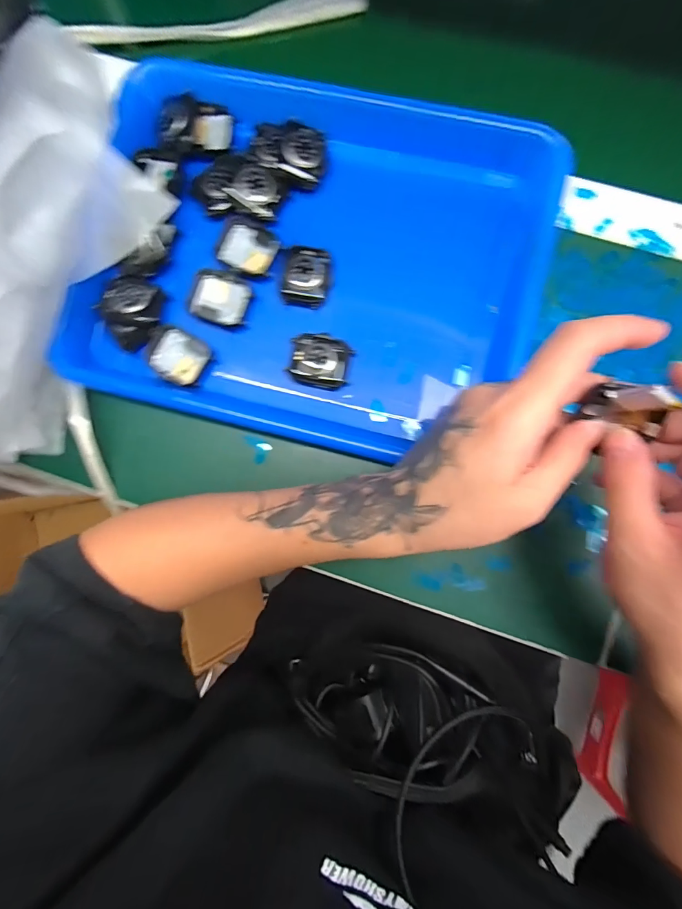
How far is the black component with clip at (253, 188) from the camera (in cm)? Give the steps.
Endpoints: (224, 188), (276, 213)
Actual size: about 4.3 cm
Size in pixels = sqrt((276 - 224)^2 + (213 - 188)^2) = 58 px
Focal length: about 380 px
Depth = focal length * actual size / size in pixels = 380 * 4.3 / 58 = 28.2 cm
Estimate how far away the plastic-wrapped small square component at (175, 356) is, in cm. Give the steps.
Endpoints: (149, 342), (203, 371)
Actual size: about 4.7 cm
Size in pixels = sqrt((203 - 149)^2 + (371 - 342)^2) = 61 px
Depth = focal length * actual size / size in pixels = 380 * 4.7 / 61 = 29.3 cm
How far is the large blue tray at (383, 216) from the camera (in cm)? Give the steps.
Endpoints: (114, 141), (554, 239)
Actual size: about 33.3 cm
Size in pixels = sqrt((554 - 114)^2 + (239 - 141)^2) = 451 px
Depth = focal length * actual size / size in pixels = 380 * 33.3 / 451 = 28.1 cm
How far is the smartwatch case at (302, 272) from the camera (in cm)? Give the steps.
Endpoints: (306, 246), (306, 306)
Actual size: about 4.4 cm
Size in pixels = 306 - 246 = 60 px
Depth = focal length * actual size / size in pixels = 380 * 4.4 / 60 = 27.9 cm
